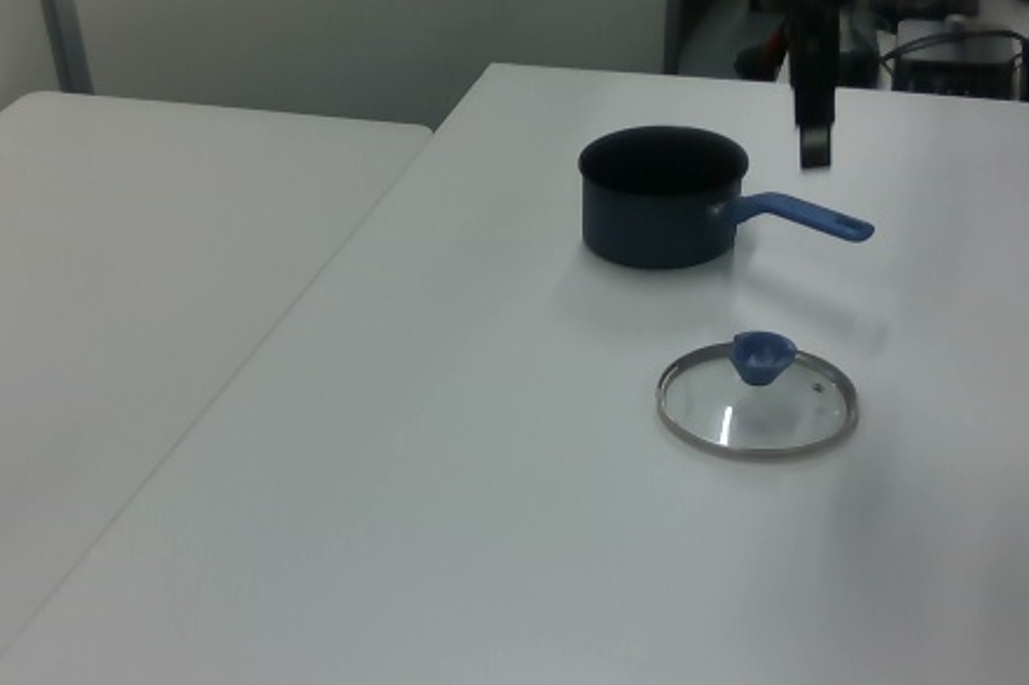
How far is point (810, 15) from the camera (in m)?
0.991
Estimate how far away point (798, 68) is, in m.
0.985
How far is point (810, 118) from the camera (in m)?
1.004
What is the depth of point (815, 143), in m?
1.032
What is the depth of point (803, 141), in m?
1.038
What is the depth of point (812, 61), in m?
0.981
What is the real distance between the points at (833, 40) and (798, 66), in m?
0.054
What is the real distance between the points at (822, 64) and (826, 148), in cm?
7.6
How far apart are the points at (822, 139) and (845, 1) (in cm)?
9.5
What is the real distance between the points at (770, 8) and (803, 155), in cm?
10.9
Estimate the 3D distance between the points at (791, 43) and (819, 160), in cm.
8.6
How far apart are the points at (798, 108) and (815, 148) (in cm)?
4.4
